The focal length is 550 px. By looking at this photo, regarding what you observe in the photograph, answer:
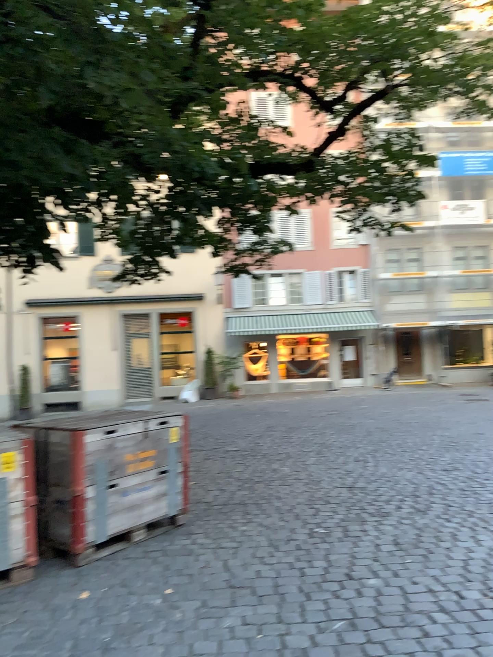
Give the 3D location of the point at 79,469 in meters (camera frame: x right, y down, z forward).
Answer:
(-1.19, 1.06, 3.93)

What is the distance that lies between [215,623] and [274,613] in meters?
0.33

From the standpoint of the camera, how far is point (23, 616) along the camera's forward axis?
307cm

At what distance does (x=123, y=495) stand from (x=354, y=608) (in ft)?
6.29

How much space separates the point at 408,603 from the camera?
3.10m

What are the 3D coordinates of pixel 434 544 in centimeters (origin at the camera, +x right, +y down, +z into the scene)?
(136, 161, 396)

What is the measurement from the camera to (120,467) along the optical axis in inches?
163

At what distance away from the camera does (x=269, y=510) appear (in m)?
4.82

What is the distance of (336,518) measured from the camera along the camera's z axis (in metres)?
4.57

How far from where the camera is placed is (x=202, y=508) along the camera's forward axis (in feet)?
16.2

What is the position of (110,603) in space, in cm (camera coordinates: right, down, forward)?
(-79, 164, 319)

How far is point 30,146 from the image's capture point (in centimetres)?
400

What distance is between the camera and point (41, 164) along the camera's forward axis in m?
4.28

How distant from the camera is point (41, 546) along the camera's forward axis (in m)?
4.03
